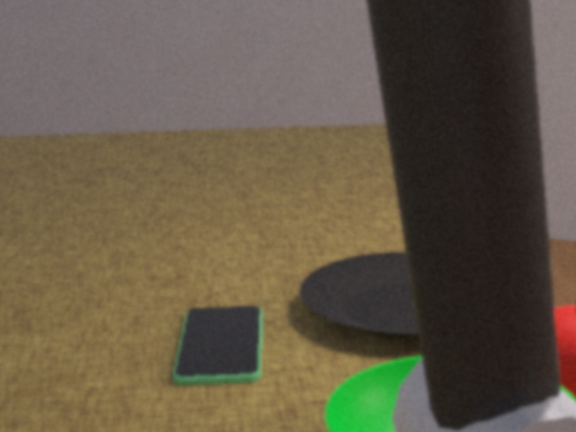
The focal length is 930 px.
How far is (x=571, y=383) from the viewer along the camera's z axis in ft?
2.218

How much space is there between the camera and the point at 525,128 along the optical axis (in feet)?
1.029

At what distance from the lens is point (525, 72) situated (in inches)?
12.19

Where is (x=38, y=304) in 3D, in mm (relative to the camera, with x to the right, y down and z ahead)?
(-242, 88, 930)

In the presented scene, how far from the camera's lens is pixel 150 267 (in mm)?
1021

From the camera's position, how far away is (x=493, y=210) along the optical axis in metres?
0.316

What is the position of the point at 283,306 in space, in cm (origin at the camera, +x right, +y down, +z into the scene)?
(-0.4, 8.8, 90.7)

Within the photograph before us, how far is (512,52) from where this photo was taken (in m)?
0.303

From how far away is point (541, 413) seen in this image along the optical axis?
0.339 metres

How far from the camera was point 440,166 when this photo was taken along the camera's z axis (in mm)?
314
